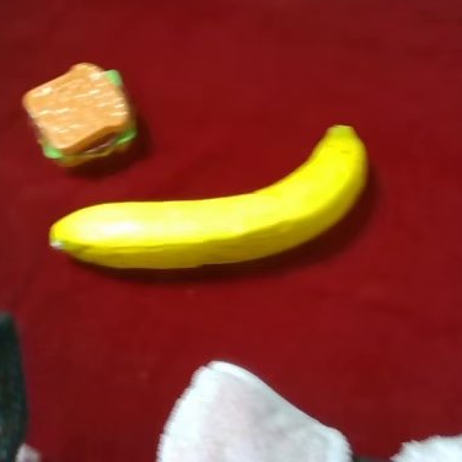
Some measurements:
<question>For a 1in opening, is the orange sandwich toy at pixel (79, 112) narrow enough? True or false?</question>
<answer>false</answer>
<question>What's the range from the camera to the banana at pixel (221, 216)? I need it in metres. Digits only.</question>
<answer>0.407</answer>
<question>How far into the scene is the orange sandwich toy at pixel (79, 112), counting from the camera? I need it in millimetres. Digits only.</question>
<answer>447</answer>
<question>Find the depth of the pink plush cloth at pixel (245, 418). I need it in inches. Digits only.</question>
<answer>12.4</answer>
